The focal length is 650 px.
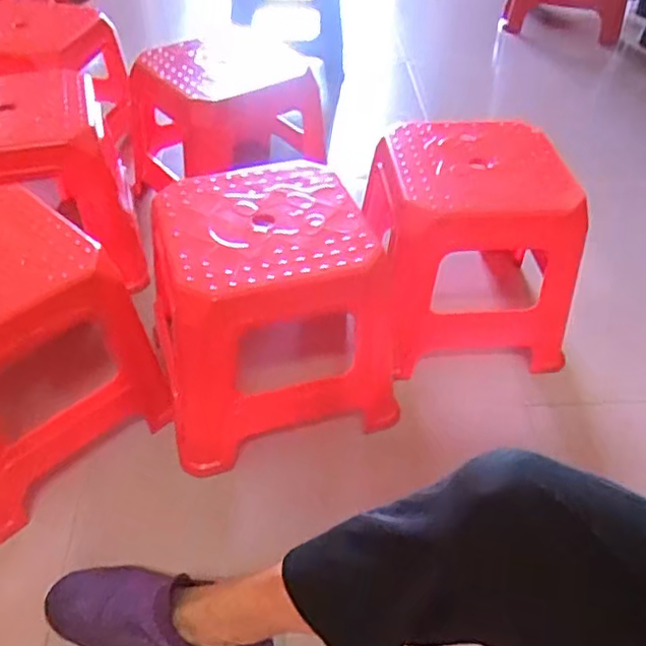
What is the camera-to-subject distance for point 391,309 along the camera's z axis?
0.811 meters

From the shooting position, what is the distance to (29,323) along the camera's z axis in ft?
2.251

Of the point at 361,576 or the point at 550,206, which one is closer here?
the point at 361,576

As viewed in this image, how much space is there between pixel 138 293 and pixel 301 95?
449mm

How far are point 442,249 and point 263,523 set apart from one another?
0.449m

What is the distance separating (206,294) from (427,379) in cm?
40.0

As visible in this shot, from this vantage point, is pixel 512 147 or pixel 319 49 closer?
pixel 512 147

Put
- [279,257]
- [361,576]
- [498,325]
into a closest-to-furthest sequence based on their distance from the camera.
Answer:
[361,576] → [279,257] → [498,325]

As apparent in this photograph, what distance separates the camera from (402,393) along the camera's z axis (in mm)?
953

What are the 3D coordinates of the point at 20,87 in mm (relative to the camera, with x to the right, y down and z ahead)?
(-464, -361, 1003)

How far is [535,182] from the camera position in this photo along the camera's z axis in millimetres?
875

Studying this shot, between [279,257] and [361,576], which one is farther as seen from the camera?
[279,257]

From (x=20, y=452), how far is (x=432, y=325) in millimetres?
547

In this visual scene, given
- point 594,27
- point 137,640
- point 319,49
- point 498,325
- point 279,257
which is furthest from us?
point 594,27

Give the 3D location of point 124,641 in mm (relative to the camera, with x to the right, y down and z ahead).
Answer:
(-191, 306, 628)

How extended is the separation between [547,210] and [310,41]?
1098 millimetres

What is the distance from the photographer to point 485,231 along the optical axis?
83.1 centimetres

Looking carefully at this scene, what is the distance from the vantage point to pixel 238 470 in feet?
2.984

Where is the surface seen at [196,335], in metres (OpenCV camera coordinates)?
(-0.142, 0.014, 0.734)

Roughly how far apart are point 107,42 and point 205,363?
0.834 meters

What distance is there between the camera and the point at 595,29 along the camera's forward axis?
2.035m

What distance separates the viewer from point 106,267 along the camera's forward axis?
749 millimetres

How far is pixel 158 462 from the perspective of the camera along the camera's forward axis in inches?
34.95
